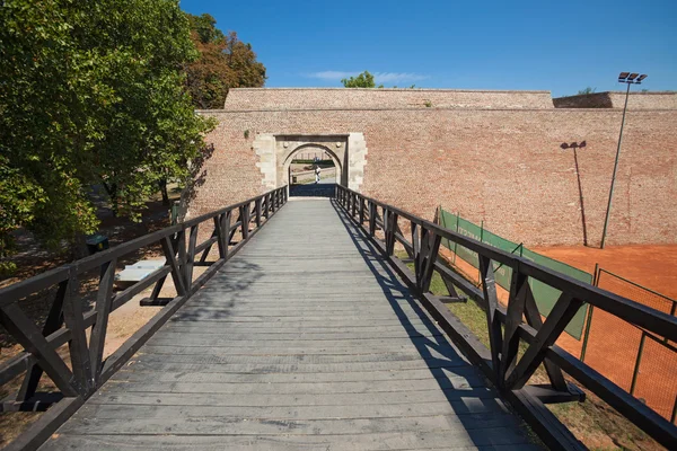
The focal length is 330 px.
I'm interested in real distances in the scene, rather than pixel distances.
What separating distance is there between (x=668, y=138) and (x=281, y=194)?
19.1 m

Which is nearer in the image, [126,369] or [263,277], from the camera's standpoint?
[126,369]

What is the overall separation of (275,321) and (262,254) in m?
2.68

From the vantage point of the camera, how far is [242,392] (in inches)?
86.0

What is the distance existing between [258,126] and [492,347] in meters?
15.2

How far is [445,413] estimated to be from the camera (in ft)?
6.64

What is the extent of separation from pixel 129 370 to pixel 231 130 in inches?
580

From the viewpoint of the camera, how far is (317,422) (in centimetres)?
194

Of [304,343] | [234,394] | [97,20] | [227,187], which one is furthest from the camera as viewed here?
[227,187]

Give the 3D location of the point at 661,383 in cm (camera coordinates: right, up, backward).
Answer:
(615, -301, -623)

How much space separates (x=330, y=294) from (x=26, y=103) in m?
6.94

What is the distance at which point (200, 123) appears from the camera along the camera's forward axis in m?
13.4

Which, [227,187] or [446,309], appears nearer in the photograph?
[446,309]

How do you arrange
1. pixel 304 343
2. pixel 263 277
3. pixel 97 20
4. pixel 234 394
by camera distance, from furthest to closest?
pixel 97 20 > pixel 263 277 > pixel 304 343 > pixel 234 394

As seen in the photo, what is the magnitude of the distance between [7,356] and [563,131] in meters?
21.3

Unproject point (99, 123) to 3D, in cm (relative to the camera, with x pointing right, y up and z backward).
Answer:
(-634, 271, -870)

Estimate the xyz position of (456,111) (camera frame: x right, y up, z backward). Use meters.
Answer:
(5.74, 5.57, -15.94)

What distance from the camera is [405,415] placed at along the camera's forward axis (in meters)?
2.00

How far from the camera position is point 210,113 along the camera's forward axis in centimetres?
1534

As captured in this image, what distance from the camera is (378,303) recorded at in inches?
147

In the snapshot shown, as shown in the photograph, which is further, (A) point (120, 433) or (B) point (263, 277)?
(B) point (263, 277)

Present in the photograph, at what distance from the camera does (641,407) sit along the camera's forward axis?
1310mm

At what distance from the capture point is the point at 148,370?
7.89ft
